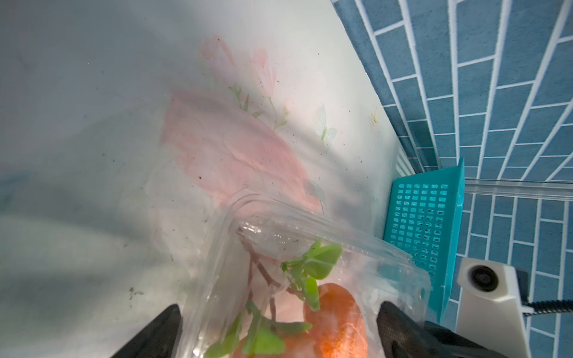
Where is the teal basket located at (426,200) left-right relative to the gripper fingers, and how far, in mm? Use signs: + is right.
+264
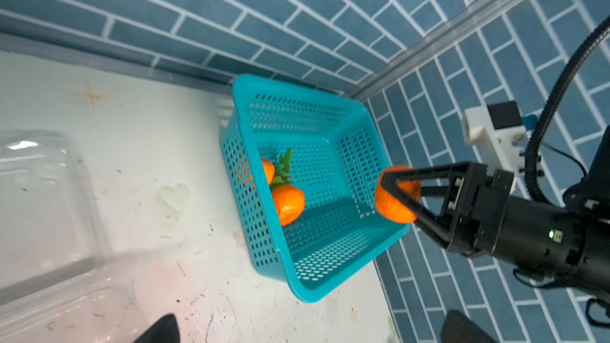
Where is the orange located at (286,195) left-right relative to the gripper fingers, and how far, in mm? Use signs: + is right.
-35
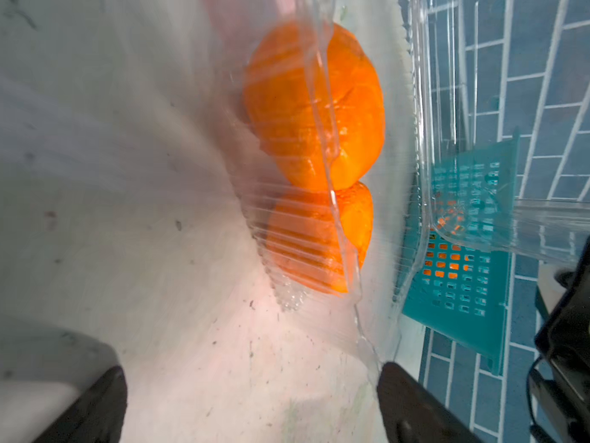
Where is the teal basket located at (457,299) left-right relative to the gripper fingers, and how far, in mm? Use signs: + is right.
+225
